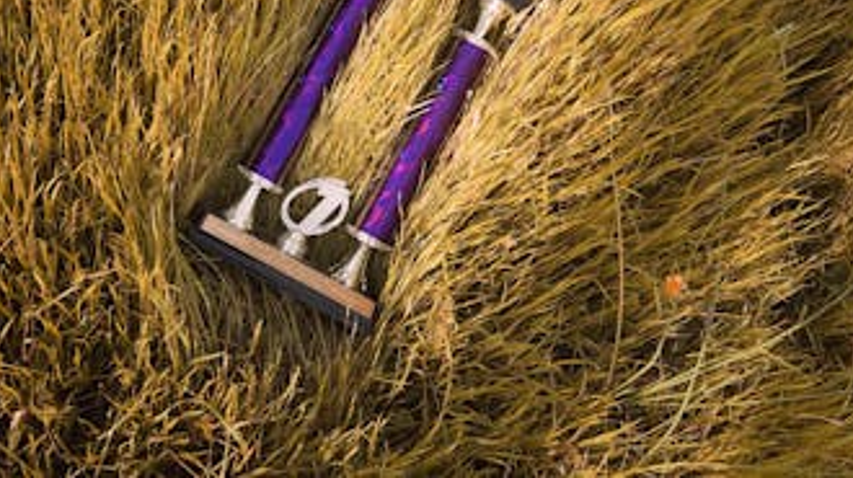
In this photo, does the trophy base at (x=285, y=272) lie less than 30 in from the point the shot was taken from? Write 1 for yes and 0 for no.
0

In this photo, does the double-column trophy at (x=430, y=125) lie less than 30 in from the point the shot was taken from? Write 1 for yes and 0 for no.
0

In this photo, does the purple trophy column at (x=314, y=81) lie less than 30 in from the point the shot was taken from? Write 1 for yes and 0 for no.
0

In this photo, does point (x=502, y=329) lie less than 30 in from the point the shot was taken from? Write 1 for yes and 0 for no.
0

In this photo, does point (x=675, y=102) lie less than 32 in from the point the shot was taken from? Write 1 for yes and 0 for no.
0

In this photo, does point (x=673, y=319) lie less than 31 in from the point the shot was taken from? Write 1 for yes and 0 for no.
0

